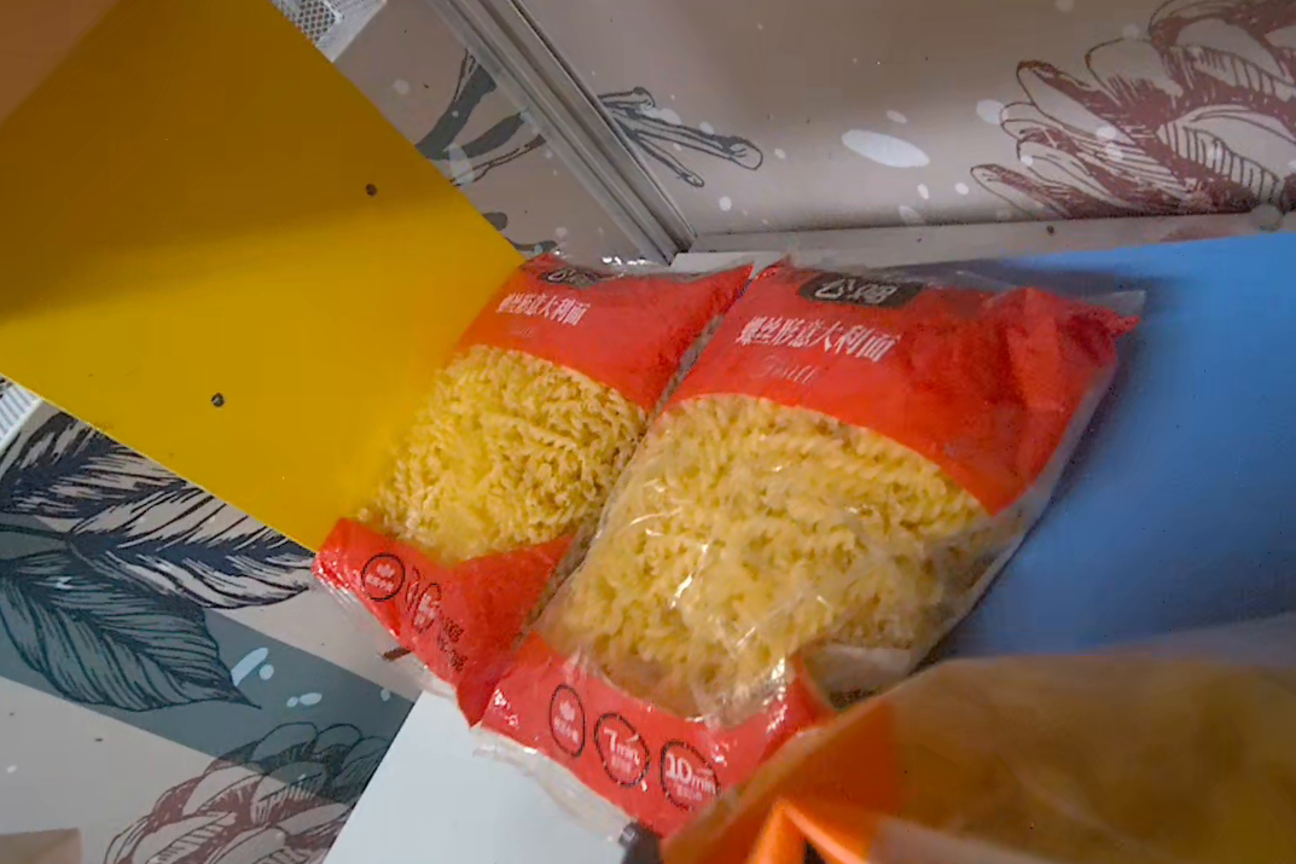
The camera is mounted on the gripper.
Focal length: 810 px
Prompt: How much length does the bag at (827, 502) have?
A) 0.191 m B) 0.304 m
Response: A)

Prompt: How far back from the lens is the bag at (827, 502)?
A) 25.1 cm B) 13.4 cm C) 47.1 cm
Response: A)

